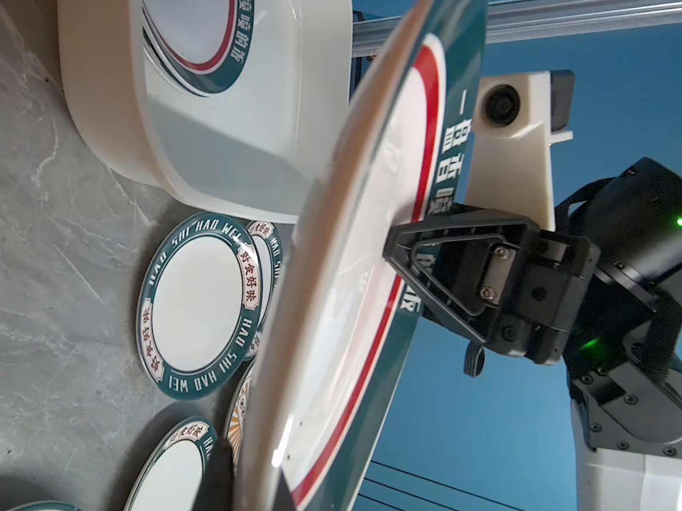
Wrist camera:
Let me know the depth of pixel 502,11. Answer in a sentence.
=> It's 68.8 cm away.
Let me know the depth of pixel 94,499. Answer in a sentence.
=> It's 29.0 cm away.
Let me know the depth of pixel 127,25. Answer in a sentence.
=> It's 16.8 cm away.
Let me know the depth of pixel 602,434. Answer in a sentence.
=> It's 31.6 cm away.
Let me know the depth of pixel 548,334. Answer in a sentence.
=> It's 23.4 cm away.
